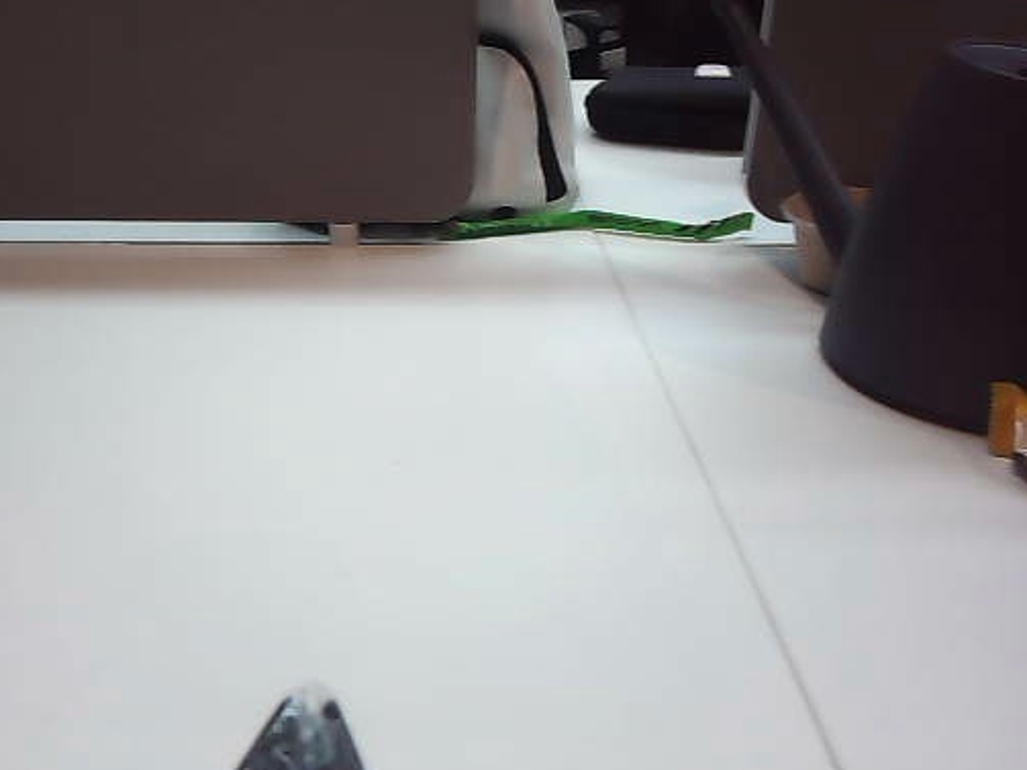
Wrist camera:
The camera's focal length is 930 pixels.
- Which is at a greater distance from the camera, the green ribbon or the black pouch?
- The black pouch.
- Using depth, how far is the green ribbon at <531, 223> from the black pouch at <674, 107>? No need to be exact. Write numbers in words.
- Thirty-four centimetres.
